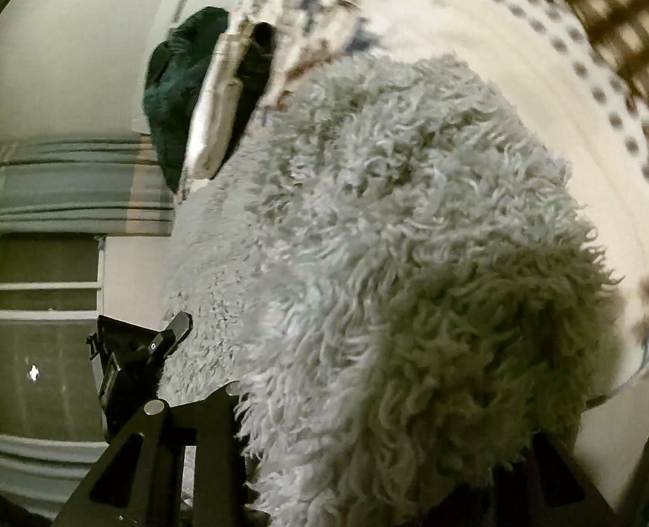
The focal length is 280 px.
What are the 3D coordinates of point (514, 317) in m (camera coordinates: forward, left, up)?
(0.060, -0.048, -0.014)

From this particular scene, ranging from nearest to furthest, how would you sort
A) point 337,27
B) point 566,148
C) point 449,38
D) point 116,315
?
1. point 566,148
2. point 449,38
3. point 337,27
4. point 116,315

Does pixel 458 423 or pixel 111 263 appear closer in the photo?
pixel 458 423

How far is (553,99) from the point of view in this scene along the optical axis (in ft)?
0.388

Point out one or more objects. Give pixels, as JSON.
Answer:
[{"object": "window", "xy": [38, 332]}]

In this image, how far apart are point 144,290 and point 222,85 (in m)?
1.818

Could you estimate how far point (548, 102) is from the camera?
0.122 meters

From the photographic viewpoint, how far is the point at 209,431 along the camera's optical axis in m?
0.063

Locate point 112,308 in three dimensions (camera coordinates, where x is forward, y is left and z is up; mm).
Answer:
(1587, 1522, -316)

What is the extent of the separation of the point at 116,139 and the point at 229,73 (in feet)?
8.015

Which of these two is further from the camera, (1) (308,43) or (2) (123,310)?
(2) (123,310)

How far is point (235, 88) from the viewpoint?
1.418 ft

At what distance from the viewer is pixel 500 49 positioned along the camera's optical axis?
0.455 ft

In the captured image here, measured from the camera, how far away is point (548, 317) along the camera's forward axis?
57 mm

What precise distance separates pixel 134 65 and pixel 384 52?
2441 millimetres

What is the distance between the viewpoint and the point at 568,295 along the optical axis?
0.055m

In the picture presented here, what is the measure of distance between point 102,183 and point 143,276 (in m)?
0.885

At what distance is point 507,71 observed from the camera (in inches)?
5.50
